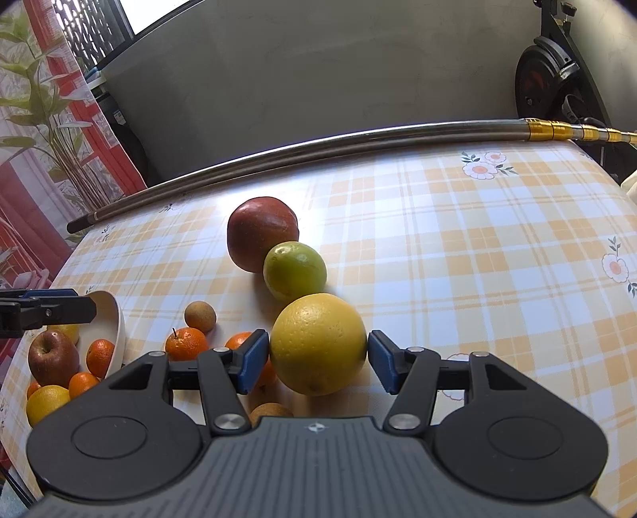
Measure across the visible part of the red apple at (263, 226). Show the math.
Physical size ≈ 6.4 cm
Endpoints: (231, 257), (287, 205)
Size in the image = √((287 - 231)² + (257 - 205)²) = 76 px
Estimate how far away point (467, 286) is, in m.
0.193
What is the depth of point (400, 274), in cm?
21.9
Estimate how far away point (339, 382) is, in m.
0.125
